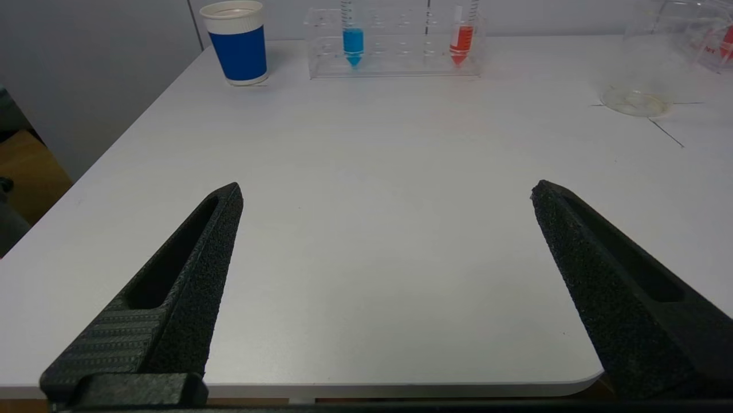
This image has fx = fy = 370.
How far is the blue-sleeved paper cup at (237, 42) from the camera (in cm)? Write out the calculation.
Real span ≈ 6.4 cm
Edge pixels: (213, 44), (264, 41)
Apparent span = √((264 − 213)² + (44 − 41)²) = 51 px
Distance = focal length × real span / apparent span = 370 × 6.4 / 51 = 46.4 cm
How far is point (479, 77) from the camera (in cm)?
51.4
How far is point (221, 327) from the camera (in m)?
0.232
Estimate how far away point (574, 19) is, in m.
0.642
